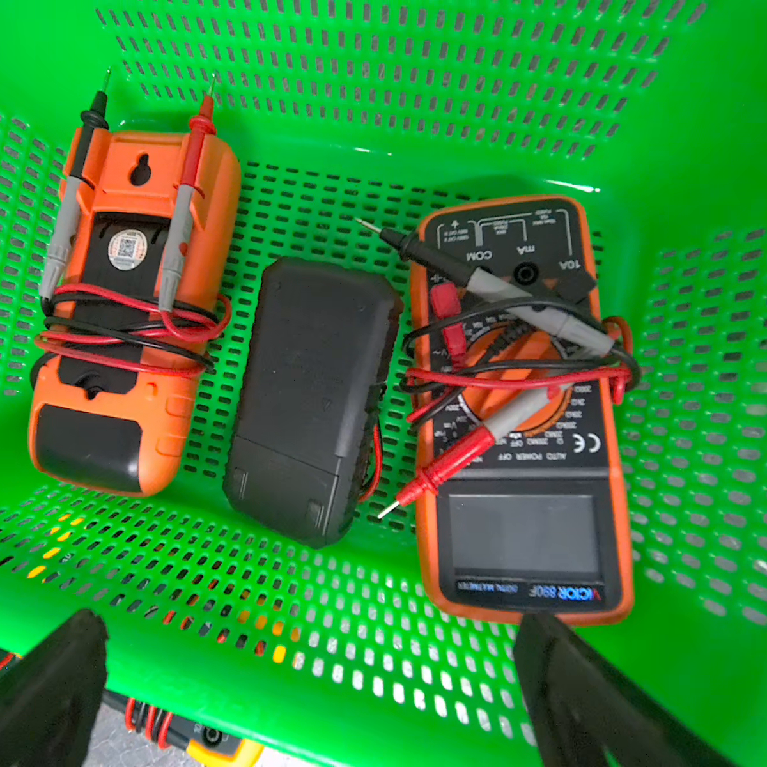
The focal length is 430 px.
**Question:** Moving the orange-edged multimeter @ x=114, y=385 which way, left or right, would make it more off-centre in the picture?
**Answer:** left

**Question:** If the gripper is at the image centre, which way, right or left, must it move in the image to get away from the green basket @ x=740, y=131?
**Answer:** left

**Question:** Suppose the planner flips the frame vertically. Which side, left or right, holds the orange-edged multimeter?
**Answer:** left

